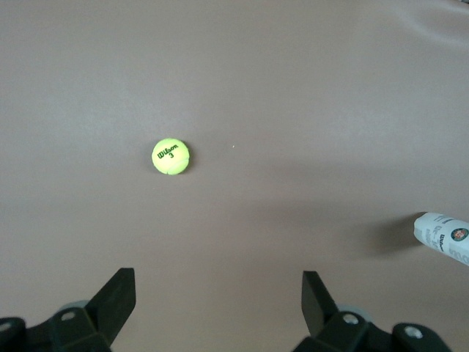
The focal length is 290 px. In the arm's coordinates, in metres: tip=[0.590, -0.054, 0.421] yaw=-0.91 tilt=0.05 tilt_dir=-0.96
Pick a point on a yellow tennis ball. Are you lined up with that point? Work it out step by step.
Yellow tennis ball: at (170, 157)
Where the gripper would land: (220, 190)
Gap right in the image ≈ -0.090 m
Gap up in the image ≈ 0.072 m
Image right, in the arm's axes = (cos(yaw), sin(yaw)) = (cos(-0.91), sin(-0.91)) = (0.614, -0.790)
Image up, in the arm's axes = (-sin(yaw), cos(yaw)) = (0.790, 0.614)
Move = gap right · image right + gap up · image up = -0.090 · (0.614, -0.790) + 0.072 · (0.790, 0.614) = (0.002, 0.115) m
Target = tip + move = (0.590, -0.054) + (0.002, 0.115) = (0.592, 0.061) m
Distance to move = √(0.002² + 0.115²) = 0.115 m
Lined up (within 0.02 m)? 0.115 ≥ 0.02, so no
